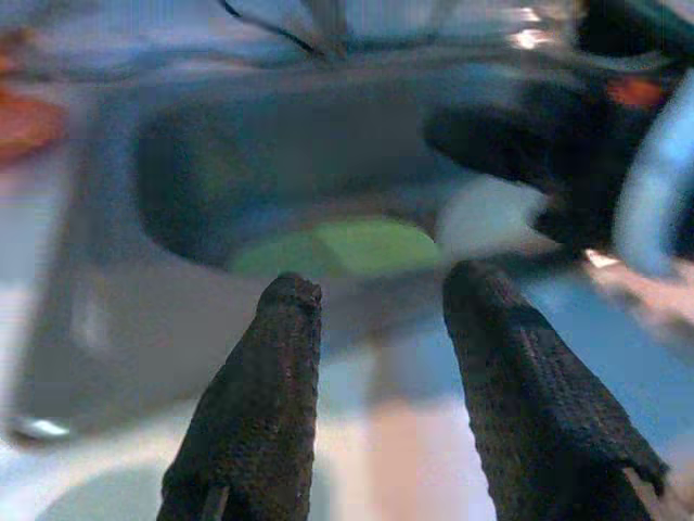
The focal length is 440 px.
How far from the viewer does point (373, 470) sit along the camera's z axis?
0.114m

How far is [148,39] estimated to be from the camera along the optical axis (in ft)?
1.499

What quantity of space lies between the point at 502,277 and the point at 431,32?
0.585 meters

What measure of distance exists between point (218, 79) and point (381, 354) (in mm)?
408

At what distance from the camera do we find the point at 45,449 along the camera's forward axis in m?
0.117

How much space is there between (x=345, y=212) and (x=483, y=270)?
0.455m

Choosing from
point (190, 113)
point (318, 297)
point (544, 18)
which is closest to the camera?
point (318, 297)

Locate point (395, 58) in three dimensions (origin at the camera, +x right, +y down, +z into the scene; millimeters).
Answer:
(56, -252, 533)

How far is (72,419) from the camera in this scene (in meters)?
0.124

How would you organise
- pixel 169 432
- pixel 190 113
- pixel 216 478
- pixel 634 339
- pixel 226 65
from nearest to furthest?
1. pixel 216 478
2. pixel 169 432
3. pixel 634 339
4. pixel 190 113
5. pixel 226 65

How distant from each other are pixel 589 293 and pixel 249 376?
0.144m

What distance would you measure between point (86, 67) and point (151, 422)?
0.456 meters

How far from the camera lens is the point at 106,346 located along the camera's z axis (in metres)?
0.147

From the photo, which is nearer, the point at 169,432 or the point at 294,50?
the point at 169,432

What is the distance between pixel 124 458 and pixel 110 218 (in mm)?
142

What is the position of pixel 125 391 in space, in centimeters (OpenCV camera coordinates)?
(-6.8, 3.9, 13.2)

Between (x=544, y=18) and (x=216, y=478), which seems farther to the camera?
(x=544, y=18)

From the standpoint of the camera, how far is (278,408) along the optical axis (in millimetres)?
62

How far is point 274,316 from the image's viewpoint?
7.9cm

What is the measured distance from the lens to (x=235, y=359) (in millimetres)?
70

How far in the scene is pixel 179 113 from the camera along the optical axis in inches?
15.75

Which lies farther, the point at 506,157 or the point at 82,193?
the point at 82,193

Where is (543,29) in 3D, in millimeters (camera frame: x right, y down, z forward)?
(284, -341, 629)
